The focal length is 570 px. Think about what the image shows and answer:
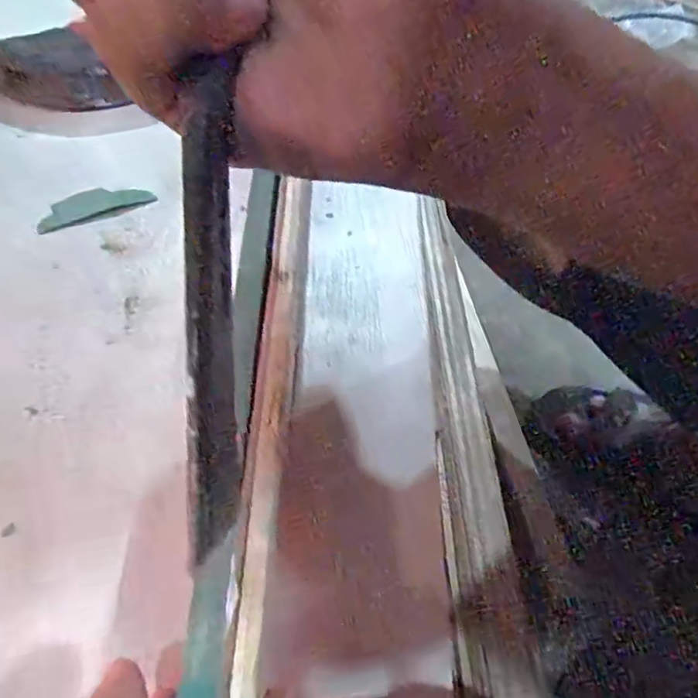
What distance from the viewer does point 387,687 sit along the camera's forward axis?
0.546 feet

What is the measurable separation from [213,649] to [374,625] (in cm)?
5.7

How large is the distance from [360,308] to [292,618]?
0.378 feet

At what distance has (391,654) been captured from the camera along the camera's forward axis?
172 mm

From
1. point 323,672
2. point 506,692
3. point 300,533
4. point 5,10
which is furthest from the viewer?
point 5,10

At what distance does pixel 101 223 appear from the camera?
259 mm

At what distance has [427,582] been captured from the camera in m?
0.188

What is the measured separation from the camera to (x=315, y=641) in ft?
0.568

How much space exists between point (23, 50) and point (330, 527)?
28.7 cm

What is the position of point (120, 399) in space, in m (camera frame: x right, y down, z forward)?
(-0.085, 0.019, 0.213)

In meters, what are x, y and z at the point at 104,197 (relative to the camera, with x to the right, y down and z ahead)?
(-0.113, -0.070, 0.265)

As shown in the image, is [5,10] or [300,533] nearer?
[300,533]

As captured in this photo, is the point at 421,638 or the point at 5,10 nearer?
the point at 421,638

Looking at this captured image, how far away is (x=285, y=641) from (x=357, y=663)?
2.3 centimetres

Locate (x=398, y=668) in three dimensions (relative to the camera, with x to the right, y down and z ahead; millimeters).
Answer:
(15, 95, 170)

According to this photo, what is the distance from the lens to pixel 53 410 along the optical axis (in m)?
0.207

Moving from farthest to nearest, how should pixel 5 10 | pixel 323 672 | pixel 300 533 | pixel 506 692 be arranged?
pixel 5 10, pixel 506 692, pixel 300 533, pixel 323 672

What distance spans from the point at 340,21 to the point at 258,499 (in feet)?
0.415

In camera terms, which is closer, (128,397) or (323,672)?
(323,672)

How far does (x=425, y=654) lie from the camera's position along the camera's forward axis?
17.3cm

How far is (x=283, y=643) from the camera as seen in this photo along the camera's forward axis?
172 millimetres

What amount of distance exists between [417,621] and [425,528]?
0.031m

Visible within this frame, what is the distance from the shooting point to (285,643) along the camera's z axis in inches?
6.76
